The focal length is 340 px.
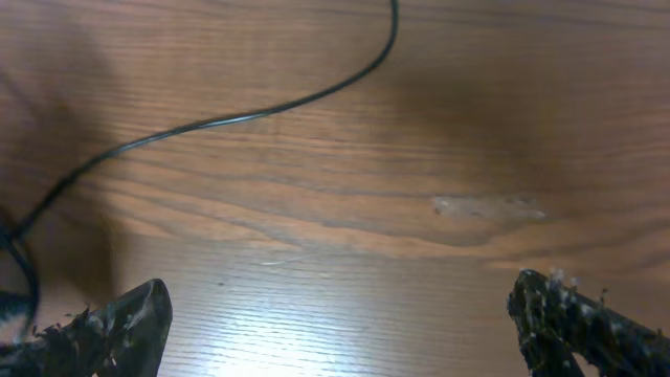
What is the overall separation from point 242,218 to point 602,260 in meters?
0.28

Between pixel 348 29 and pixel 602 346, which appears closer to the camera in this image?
pixel 602 346

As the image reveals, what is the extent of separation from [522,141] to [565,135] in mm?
33

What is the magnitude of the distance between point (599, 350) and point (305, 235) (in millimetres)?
216

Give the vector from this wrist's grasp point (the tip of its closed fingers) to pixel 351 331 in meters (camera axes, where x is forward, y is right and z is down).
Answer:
(0.164, 0.015, 0.076)

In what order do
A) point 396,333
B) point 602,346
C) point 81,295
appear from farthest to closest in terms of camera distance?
point 81,295, point 396,333, point 602,346

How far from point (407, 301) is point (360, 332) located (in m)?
0.04

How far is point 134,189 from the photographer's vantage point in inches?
11.09

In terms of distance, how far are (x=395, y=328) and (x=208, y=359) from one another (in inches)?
5.81

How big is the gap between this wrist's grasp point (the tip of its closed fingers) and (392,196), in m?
0.18

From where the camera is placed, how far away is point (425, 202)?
263 mm

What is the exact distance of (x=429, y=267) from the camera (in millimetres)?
258

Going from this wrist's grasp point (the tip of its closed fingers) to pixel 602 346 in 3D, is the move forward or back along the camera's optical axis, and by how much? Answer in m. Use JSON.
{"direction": "back", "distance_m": 0.032}

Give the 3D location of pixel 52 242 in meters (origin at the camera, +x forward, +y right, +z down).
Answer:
(0.283, -0.235, 0.047)

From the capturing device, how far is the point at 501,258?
0.26 metres

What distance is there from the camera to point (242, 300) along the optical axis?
10.51 inches

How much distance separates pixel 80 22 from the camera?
11.76 inches

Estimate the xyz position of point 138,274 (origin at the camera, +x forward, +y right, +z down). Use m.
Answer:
(0.275, -0.158, 0.072)

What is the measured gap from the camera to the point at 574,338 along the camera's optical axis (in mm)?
71

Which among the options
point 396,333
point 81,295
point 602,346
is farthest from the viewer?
point 81,295

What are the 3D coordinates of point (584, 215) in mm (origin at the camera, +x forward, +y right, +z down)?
(253, 190, 21)

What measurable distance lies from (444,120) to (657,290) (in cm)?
19.7

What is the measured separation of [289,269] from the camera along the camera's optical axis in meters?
0.27

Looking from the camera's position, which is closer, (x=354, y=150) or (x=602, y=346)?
(x=602, y=346)

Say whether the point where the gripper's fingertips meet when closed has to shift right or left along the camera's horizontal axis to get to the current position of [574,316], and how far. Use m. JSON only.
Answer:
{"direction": "right", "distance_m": 0.051}

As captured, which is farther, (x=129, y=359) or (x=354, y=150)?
(x=354, y=150)

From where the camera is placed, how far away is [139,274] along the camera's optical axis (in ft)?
0.90
